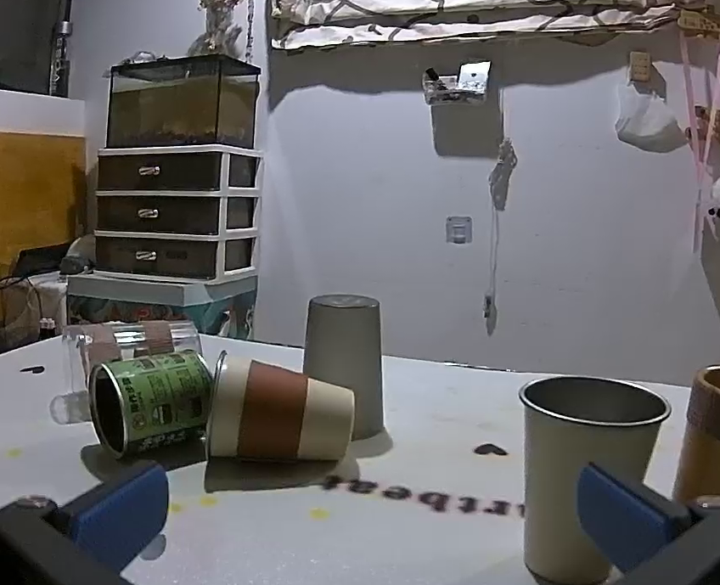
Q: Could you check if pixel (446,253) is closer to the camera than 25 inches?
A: Nope.
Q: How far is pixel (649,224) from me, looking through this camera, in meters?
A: Depth: 1.210 meters.
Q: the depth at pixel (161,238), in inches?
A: About 51.5 inches.
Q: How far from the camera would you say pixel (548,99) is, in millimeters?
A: It's roughly 1245 millimeters from the lens.
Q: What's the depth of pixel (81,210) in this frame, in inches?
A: Its depth is about 63.9 inches.
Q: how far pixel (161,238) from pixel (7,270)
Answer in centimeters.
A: Around 43.9 centimeters, point to point.
